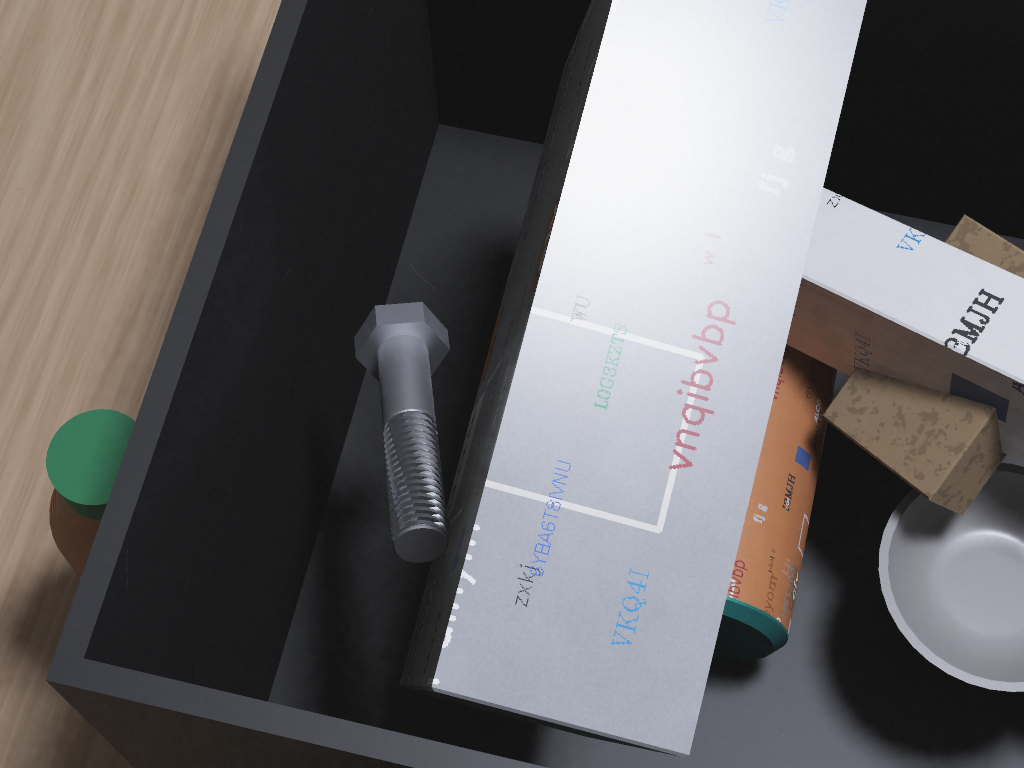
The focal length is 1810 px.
the bolt at [409, 422] camera depth: 20.4 in
closest to lens, the surface at [356, 711] or the box at [635, 367]: the box at [635, 367]
the surface at [33, 321] depth: 27.5 in
